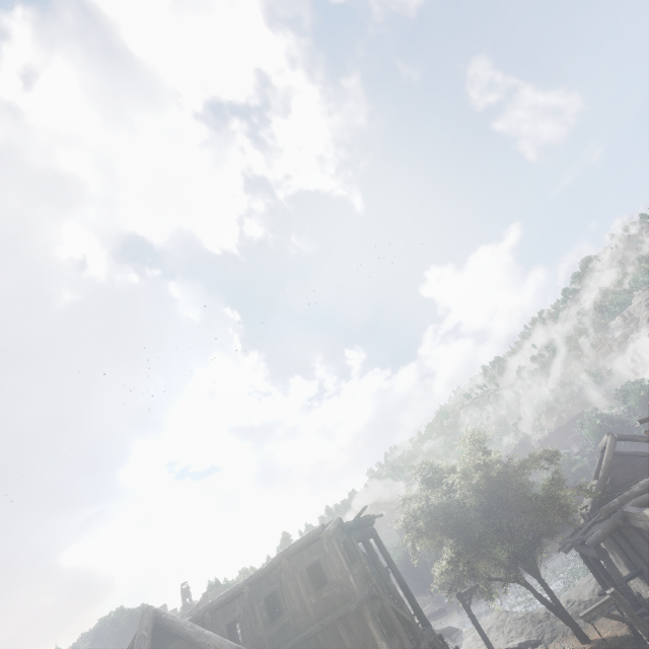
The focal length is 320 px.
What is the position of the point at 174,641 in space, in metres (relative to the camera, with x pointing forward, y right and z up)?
(10.45, -4.82, -10.21)

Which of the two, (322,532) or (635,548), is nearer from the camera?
(322,532)

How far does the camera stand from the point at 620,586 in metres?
15.4

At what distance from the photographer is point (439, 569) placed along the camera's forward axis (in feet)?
82.8

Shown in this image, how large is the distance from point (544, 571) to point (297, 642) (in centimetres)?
4779

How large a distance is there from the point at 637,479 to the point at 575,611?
35.6 ft

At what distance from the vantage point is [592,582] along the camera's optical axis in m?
25.3

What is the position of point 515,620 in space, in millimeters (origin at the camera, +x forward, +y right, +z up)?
(26109, 15380, -23784)

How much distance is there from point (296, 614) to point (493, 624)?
25.8 m

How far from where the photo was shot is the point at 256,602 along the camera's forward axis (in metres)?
14.3

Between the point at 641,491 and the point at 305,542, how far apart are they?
1864cm

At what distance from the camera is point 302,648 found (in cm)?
1288

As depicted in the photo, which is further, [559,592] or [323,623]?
[559,592]

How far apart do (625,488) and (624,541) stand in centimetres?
824

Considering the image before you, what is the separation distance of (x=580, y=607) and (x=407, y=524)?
539 inches

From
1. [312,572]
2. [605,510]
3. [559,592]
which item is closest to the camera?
[312,572]

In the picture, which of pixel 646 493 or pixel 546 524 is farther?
pixel 546 524

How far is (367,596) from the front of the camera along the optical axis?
12898 mm

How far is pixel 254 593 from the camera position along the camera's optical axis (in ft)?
47.5

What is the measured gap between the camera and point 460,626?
1658 inches

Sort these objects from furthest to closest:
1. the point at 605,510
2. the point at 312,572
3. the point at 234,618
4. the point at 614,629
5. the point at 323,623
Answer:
the point at 614,629 → the point at 605,510 → the point at 312,572 → the point at 234,618 → the point at 323,623

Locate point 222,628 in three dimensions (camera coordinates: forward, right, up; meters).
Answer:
(14.34, -4.50, -13.42)

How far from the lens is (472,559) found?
816 inches
